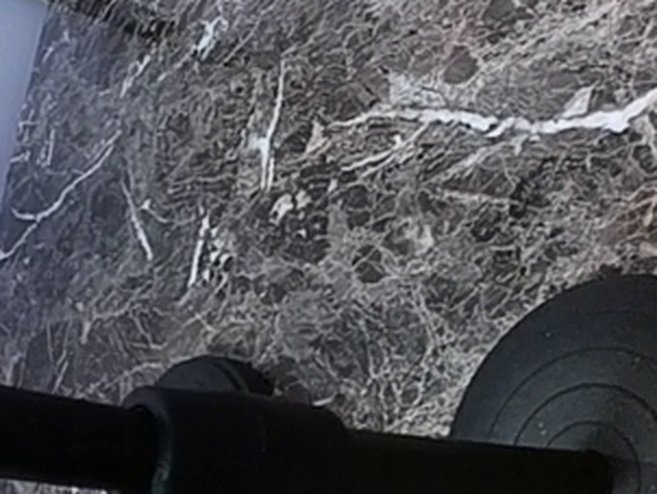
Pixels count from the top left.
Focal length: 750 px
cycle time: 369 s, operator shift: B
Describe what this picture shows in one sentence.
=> A dark marble-patterned surface with pale, branching veins fills most of the view, with a black bar and a rounded black part with concentric rings in front of it.
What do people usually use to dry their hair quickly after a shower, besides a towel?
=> A hair dryer
Is the spot at column 653, row 9 located more distant from the camera compared to the spot at column 79, row 53?
=> Nope
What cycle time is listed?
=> The cycle time listed is 369 s.
The point at column 227, row 473 vs the spot at column 618, row 490, which is nearer the lens? Answer in a sentence.
=> Measured from the camera, the closer of the point at column 227, row 473 and the spot at column 618, row 490 is the point at column 227, row 473.
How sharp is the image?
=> It is rather soft and slightly blurry, with little fine detail in the darkest areas.
Find the depth of the spot at column 72, row 327. Answer in a sentence.
=> Measured from the camera, the spot at column 72, row 327 is 0.502 m away.
